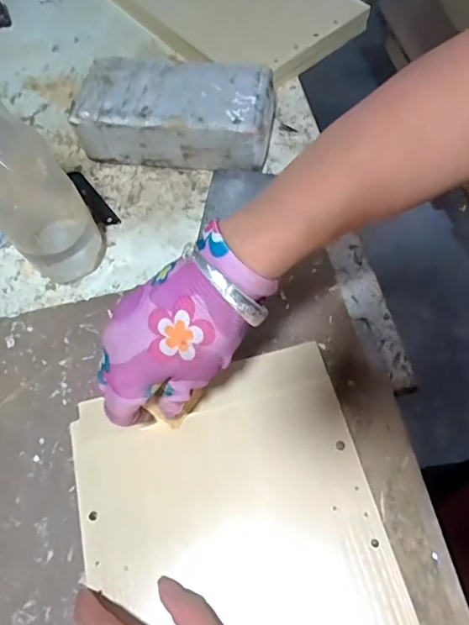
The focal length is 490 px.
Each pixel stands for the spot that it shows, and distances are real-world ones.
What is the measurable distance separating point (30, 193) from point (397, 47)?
6.709 feet

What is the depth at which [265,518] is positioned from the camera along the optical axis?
1.099 feet

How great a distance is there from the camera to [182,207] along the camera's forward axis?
1.765 feet

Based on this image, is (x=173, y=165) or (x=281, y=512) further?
(x=173, y=165)

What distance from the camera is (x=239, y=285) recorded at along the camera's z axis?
0.884ft

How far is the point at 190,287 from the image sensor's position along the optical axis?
274 millimetres

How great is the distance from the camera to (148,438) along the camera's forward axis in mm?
361

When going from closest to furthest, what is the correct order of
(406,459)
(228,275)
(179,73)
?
(228,275), (406,459), (179,73)

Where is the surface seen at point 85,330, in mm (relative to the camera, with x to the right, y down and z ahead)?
(-139, 17, 461)

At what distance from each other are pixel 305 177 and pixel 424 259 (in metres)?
1.268

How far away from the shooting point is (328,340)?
43.7cm

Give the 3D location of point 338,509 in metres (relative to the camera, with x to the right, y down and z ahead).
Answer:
(0.070, 0.132, 0.332)

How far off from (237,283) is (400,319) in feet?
4.028

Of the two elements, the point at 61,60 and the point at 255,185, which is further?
the point at 61,60

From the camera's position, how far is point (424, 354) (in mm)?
1379

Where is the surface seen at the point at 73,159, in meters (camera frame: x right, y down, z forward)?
(-0.192, -0.183, 0.589)

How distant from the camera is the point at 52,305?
1.607 ft

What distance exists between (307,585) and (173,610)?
8.6 cm

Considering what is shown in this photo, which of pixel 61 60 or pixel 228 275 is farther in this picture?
pixel 61 60

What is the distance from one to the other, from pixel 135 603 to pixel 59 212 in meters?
0.306

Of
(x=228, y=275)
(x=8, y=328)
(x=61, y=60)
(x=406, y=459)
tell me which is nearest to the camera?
(x=228, y=275)

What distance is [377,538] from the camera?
321mm

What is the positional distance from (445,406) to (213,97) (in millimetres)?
1105
